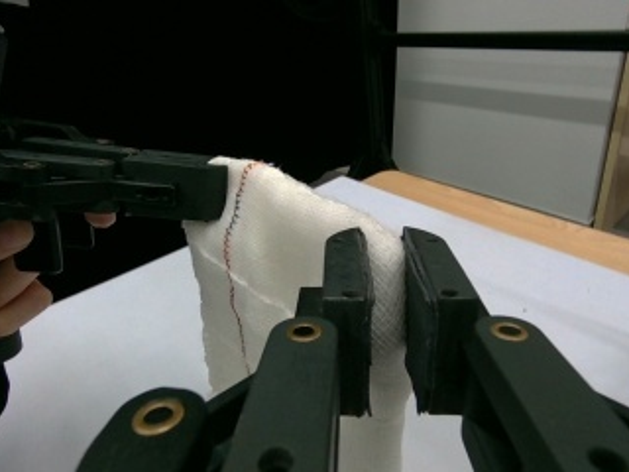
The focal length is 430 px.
Input: depth of point (170, 181)
[cm] Digits only.
Output: 17.2
Input: How far does point (79, 197) lie from the point of view of this shot? [cm] Digits only.
Output: 15.7
Input: Which has the lower depth value, point (565, 113) or point (449, 150)?
Output: point (565, 113)
Input: I want to know how far point (449, 150) is from point (565, 113). [cm] Digits only.
Output: 47.8
